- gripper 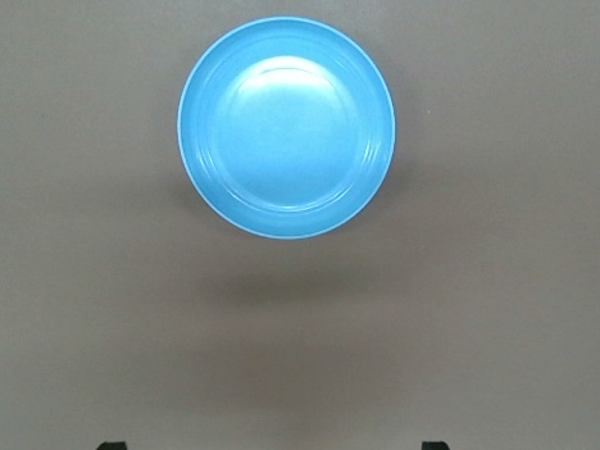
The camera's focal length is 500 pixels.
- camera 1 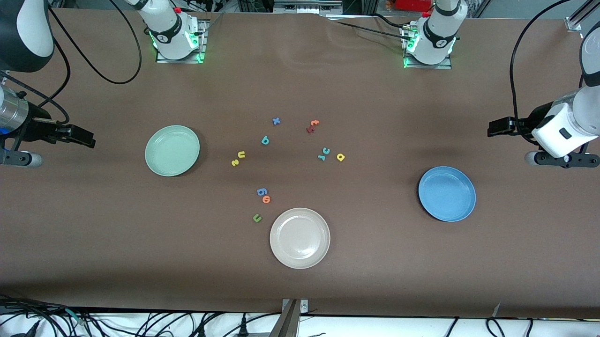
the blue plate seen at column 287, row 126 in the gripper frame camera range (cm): 46.8
